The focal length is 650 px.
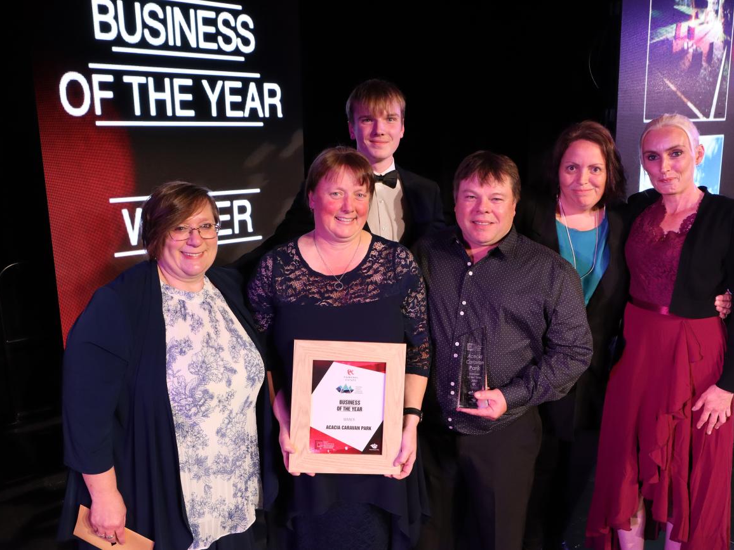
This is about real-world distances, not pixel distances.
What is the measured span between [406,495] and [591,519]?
115 cm

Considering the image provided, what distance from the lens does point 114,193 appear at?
3.23 metres

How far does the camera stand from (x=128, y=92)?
324cm

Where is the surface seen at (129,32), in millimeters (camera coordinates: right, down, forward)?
(-1174, -1197, 3196)

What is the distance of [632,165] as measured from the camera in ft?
13.9

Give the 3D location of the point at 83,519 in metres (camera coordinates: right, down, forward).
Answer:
(-0.89, 0.76, 2.02)

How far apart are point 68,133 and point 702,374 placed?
118 inches

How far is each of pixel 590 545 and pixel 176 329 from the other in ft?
7.27

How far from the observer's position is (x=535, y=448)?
7.98 ft

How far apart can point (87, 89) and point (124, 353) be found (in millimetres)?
1699

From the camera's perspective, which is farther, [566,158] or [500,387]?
[566,158]

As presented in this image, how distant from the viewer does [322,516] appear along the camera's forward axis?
91.0 inches

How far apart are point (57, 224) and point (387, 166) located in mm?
1582

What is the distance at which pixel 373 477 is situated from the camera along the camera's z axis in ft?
7.43

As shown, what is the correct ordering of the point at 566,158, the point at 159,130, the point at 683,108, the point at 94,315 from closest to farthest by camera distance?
the point at 94,315, the point at 566,158, the point at 159,130, the point at 683,108

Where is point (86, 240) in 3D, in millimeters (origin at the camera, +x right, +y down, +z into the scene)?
(-1369, -167, 3154)

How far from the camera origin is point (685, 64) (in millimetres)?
4491

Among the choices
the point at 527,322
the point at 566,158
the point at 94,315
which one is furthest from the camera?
the point at 566,158

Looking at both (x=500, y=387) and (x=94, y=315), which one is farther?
(x=500, y=387)

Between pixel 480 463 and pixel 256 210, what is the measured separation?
216 cm

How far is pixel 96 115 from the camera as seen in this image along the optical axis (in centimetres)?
313

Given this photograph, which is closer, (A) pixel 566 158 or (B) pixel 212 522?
(B) pixel 212 522

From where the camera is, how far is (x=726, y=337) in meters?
2.70
